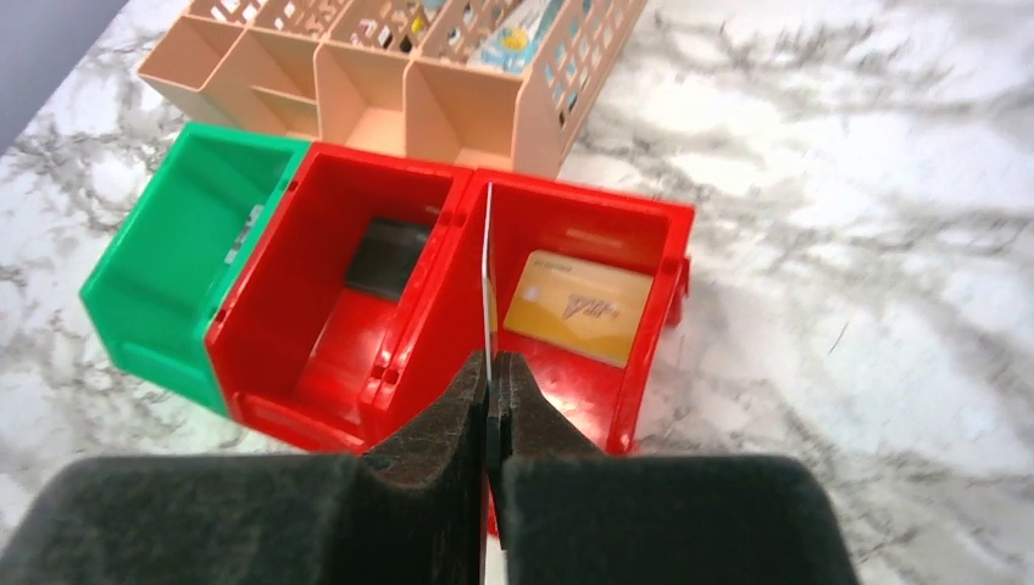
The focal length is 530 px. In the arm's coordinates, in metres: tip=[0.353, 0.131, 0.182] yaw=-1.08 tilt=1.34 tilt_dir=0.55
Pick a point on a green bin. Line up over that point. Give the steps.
Green bin: pixel (173, 258)
Where the gripper would land: (583, 454)
Offset right in the picture ≈ -0.285 m
Offset up in the picture ≈ 0.146 m
Picture right, in the arm's axes = (cos(yaw), sin(yaw)) = (cos(-1.08), sin(-1.08)) = (0.471, -0.882)
Picture up, in the arm's axes = (-sin(yaw), cos(yaw)) = (0.882, 0.471)
Move = offset right · picture right + offset up · picture up = -0.285 · (0.471, -0.882) + 0.146 · (0.882, 0.471) = (-0.005, 0.320) m
Target = tip + move = (0.353, 0.131) + (-0.005, 0.320) = (0.348, 0.451) m
Length of the move = √((-0.005)² + 0.320²) = 0.320 m
Lined up before the move (within 0.02 m)? 0.320 ≥ 0.02, so no
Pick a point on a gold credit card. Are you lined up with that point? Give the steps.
Gold credit card: pixel (579, 299)
Where the gripper would land: (583, 454)
Offset right in the picture ≈ 0.005 m
Offset up in the picture ≈ 0.090 m
Picture right, in the arm's axes = (cos(yaw), sin(yaw)) = (cos(-1.08), sin(-1.08)) = (0.471, -0.882)
Picture up, in the arm's axes = (-sin(yaw), cos(yaw)) = (0.882, 0.471)
Move = offset right · picture right + offset up · picture up = 0.005 · (0.471, -0.882) + 0.090 · (0.882, 0.471) = (0.082, 0.038) m
Target = tip + move = (0.353, 0.131) + (0.082, 0.038) = (0.435, 0.169) m
Length of the move = √(0.082² + 0.038²) = 0.090 m
Lined up (within 0.02 m)? 0.090 ≥ 0.02, so no
